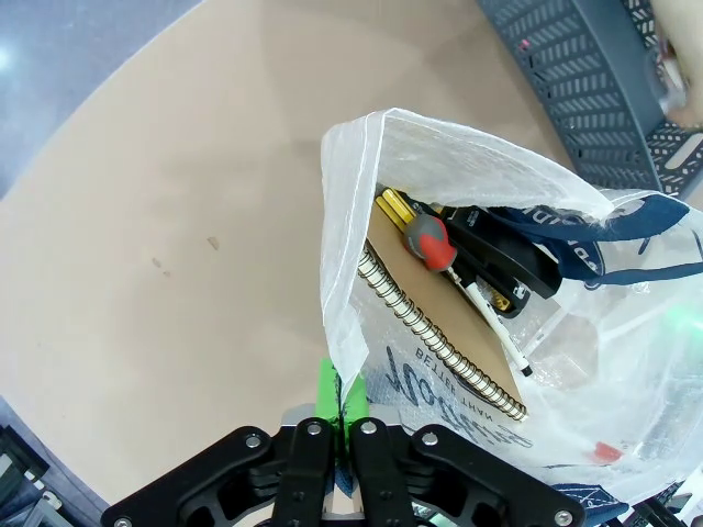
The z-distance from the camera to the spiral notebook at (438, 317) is 23.8 cm.
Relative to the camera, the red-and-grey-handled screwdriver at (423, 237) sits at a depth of 28.0 cm.
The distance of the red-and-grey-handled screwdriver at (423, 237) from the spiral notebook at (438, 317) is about 6.7 cm.
